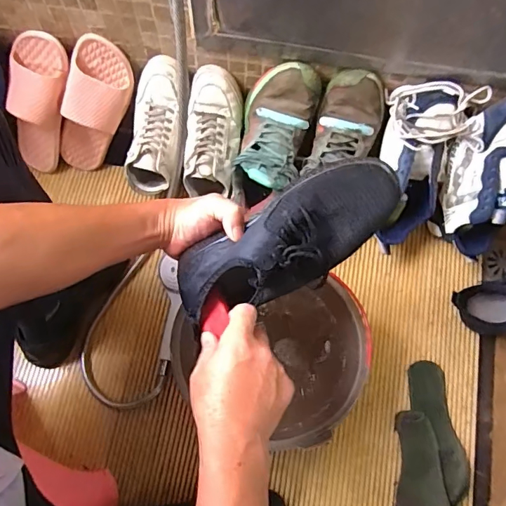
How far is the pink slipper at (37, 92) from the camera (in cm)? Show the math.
Edges: (43, 31), (29, 168)
Physical size parallel to the image plane: about 24.7 cm
Size in pixels = sqrt((43 - 29)^2 + (168 - 31)^2) = 138 px
Focal length: about 450 px
Depth = focal length * physical size / size in pixels = 450 * 24.7 / 138 = 80.5 cm
